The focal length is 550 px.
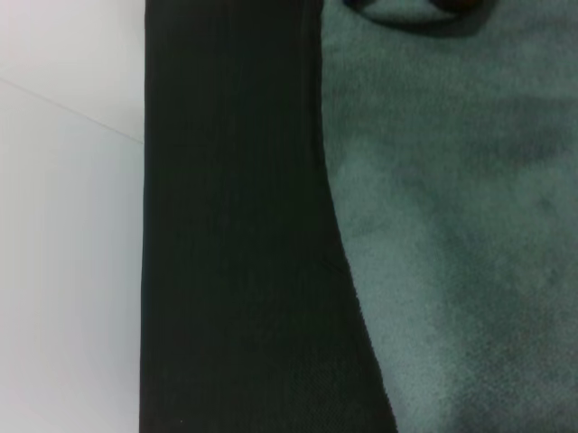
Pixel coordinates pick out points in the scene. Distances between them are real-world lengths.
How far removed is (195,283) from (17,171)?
7.18 inches

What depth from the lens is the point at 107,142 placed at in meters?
0.512

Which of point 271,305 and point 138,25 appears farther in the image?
point 138,25

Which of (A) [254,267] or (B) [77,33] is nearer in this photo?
(A) [254,267]

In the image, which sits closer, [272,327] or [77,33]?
[272,327]

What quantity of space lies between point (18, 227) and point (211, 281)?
0.171m

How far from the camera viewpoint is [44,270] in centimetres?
43.1

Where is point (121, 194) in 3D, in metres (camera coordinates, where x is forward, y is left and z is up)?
(0.505, 0.148, 0.023)

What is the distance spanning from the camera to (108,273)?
47.1cm

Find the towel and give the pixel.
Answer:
(470, 225)

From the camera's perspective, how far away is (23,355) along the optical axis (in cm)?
40.2

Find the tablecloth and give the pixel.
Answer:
(236, 225)

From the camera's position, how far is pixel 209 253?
0.371 meters

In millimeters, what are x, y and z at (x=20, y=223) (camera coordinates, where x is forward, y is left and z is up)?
(428, 202, -3)

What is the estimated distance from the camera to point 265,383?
0.314 metres

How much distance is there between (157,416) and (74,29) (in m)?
0.367

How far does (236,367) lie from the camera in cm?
33.1

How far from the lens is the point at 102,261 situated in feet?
1.541

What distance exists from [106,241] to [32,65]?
0.164 m
